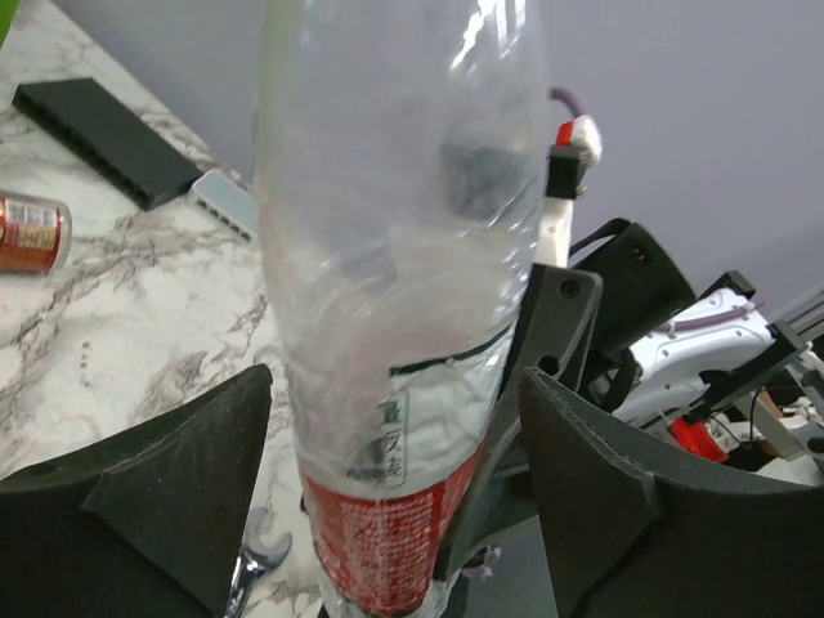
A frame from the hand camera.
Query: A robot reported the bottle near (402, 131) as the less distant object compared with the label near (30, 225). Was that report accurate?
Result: yes
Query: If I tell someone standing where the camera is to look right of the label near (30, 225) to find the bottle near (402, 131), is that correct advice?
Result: yes
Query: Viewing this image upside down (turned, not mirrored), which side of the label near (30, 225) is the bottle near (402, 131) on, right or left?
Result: left
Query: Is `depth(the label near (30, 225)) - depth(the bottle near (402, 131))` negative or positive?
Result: positive
